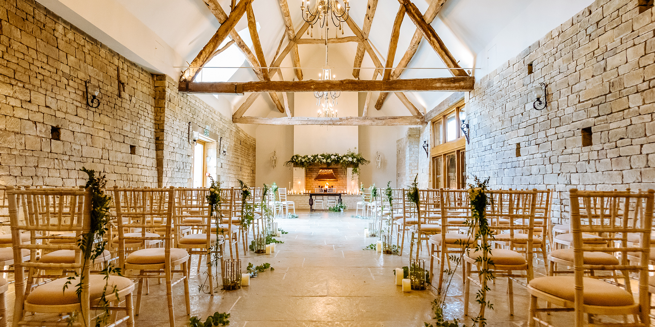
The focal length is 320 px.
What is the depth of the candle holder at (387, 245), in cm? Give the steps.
Endpoints: (386, 234), (387, 254)
Real span ≈ 27.4 cm
Span in pixels = √((387 - 386)² + (254 - 234)²) = 20 px
Distance = focal length × real span / span in pixels = 320 × 27.4 / 20 = 438.4 cm
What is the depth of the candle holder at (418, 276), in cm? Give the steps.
Endpoints: (416, 259), (418, 290)
Real span ≈ 28.5 cm
Span in pixels = √((418 - 416)² + (290 - 259)²) = 31 px
Distance = focal length × real span / span in pixels = 320 × 28.5 / 31 = 294.2 cm
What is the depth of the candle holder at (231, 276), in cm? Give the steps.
Endpoints: (233, 258), (231, 290)
Real span ≈ 29.3 cm
Span in pixels = √((233 - 231)² + (290 - 258)²) = 32 px
Distance = focal length × real span / span in pixels = 320 × 29.3 / 32 = 293.0 cm
